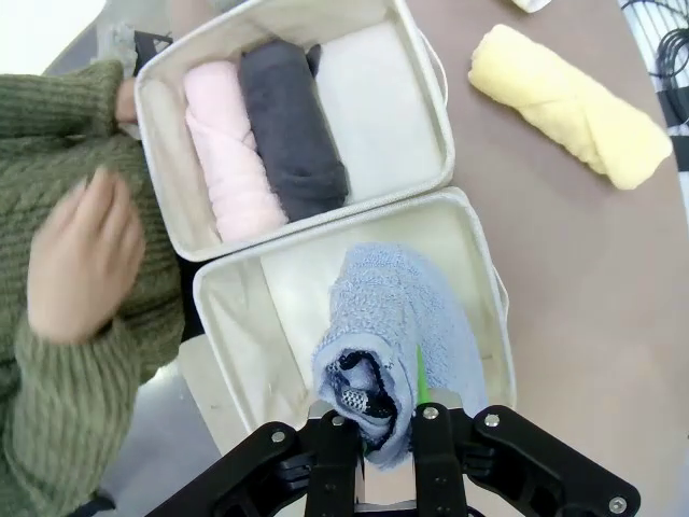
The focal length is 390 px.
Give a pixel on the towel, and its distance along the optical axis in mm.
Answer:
(399, 322), 125 mm

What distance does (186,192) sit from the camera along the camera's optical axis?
0.40 m

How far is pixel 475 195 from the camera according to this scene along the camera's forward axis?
42.2 centimetres

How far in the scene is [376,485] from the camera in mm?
530

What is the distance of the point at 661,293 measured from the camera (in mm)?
378

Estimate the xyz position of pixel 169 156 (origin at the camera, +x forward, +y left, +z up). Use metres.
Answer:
(0.382, 0.187, 0.115)

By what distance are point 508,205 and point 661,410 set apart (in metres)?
0.39

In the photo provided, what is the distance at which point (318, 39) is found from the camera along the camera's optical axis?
402mm

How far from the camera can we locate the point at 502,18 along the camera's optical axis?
1.216 feet

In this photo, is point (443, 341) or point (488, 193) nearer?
point (443, 341)

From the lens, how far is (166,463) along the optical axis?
76.17 inches

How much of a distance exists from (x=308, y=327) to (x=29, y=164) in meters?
0.39

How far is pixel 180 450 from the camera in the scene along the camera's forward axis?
186.6 cm

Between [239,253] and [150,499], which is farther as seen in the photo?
[150,499]

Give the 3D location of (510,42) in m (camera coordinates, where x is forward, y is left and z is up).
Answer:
(0.311, -0.162, 0.213)

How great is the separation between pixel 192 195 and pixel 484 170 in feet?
1.08

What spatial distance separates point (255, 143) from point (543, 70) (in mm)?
308

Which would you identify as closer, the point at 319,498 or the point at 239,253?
the point at 319,498
